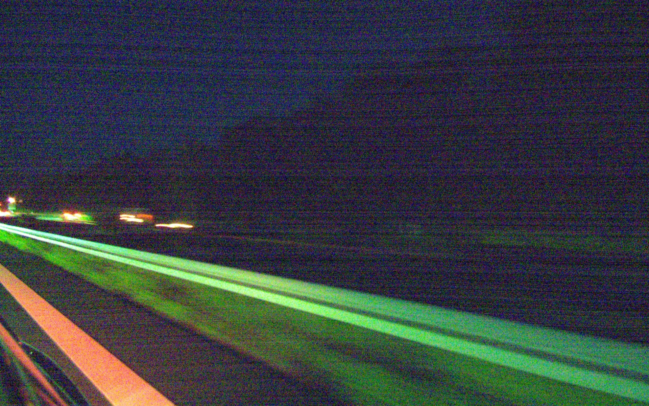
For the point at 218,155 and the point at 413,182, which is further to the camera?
the point at 218,155

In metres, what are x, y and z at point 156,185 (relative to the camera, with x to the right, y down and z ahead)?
(-28.71, -2.86, 59.33)

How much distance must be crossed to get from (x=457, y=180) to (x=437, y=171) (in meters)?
1.68

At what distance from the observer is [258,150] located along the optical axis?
4235 centimetres

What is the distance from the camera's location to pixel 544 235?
18.3m

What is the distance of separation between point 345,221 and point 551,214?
16.0 meters

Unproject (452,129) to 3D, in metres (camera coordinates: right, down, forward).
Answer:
(10.33, -5.49, 26.14)

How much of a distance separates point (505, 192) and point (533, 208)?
2.39 meters

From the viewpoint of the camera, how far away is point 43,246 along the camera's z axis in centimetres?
1287

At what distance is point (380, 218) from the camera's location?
2885cm

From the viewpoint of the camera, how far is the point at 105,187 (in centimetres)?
7564

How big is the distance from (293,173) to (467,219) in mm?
22121

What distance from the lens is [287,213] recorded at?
3690 cm

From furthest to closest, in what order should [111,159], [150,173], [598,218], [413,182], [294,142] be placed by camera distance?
1. [111,159]
2. [150,173]
3. [294,142]
4. [413,182]
5. [598,218]

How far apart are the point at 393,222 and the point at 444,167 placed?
578 centimetres

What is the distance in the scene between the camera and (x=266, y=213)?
126 feet

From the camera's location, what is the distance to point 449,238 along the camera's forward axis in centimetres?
2221

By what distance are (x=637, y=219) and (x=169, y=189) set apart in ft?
186

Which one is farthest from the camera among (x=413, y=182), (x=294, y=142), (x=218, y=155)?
(x=218, y=155)

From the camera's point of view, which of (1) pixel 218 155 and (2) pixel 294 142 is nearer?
(2) pixel 294 142

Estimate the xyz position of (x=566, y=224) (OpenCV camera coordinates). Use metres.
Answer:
(14.73, 1.34, 20.15)

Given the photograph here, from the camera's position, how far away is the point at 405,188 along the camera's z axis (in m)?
28.4

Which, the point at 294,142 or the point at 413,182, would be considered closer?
the point at 413,182
